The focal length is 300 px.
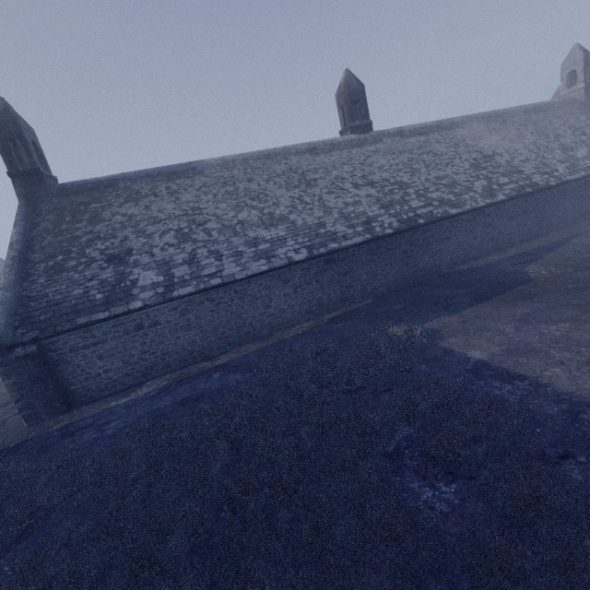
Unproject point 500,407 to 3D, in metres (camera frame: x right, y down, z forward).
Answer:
(3.73, 2.04, 5.37)

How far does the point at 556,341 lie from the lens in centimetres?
758

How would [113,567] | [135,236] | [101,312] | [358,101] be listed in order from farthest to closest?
[358,101], [135,236], [101,312], [113,567]

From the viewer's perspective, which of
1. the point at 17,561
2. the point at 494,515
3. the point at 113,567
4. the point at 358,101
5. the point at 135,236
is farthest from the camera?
the point at 358,101

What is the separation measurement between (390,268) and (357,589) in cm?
1300

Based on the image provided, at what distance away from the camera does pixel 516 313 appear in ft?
31.2

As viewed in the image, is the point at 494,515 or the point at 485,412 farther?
the point at 485,412

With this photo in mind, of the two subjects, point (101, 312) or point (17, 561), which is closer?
point (17, 561)

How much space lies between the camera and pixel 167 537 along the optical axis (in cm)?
471

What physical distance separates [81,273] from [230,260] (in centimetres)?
583

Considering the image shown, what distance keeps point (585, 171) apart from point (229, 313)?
78.2 ft

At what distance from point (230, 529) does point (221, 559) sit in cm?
43

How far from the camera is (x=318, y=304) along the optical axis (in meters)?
13.7

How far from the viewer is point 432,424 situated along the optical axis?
541 cm

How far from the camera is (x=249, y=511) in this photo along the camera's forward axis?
480cm

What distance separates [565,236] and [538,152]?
22.9 feet

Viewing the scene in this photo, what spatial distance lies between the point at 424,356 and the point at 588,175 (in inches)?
795

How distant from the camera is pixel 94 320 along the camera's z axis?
10555 millimetres

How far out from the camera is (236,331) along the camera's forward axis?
12.6 meters

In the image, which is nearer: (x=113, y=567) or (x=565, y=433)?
(x=113, y=567)

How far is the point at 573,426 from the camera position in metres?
5.12

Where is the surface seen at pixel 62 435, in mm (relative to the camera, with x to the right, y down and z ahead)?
(-7169, 4330, 9086)

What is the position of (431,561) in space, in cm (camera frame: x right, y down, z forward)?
(166, 323, 357)
